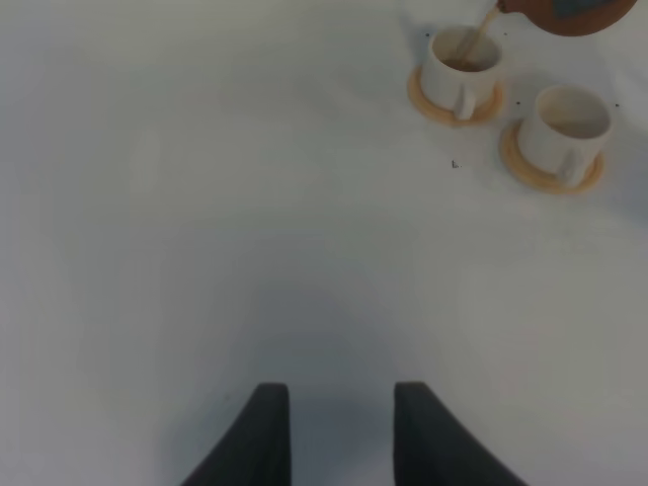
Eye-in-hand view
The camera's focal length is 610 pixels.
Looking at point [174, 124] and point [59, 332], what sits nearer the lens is point [59, 332].
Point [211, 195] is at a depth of 16.9 in.
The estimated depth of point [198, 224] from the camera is 16.3 in.
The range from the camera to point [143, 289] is 15.1 in.
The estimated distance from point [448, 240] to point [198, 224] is 6.6 in.
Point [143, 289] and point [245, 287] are 2.5 in apart.
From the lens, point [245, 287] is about 15.2 in away.
